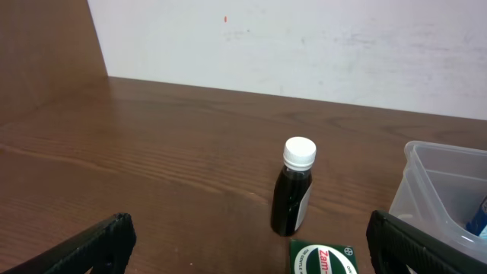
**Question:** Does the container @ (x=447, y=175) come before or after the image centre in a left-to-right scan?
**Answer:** After.

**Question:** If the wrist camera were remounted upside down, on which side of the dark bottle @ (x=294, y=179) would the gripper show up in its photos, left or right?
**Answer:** Right.

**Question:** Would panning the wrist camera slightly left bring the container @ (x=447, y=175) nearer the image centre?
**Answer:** No.

